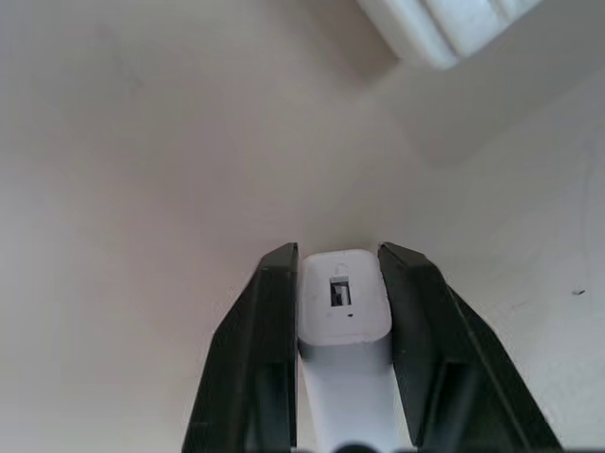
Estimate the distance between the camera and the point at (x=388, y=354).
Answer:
0.082 m.
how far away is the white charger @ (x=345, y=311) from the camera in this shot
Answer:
0.084 m.
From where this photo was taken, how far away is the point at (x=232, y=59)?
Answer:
0.084 m.
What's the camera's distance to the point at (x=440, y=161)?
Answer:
0.095 m.
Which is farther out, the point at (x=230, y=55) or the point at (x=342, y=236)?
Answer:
The point at (x=342, y=236).
